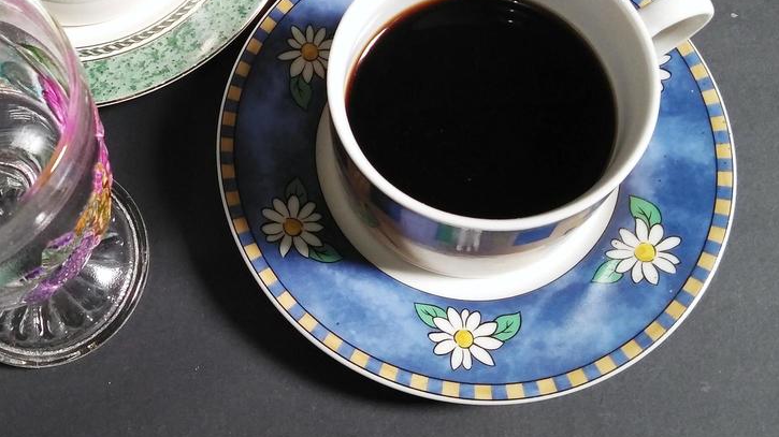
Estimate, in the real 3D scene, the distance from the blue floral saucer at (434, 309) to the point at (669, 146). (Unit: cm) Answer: 8.3 centimetres
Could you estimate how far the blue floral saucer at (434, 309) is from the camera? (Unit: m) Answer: The camera is 0.394 metres from the blue floral saucer at (434, 309).
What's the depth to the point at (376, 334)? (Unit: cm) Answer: 39.3 centimetres from the camera.
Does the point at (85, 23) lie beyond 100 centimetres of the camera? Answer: no
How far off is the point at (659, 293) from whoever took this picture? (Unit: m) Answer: 0.390 metres from the camera.
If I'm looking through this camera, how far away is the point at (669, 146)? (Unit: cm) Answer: That's 40.6 centimetres.
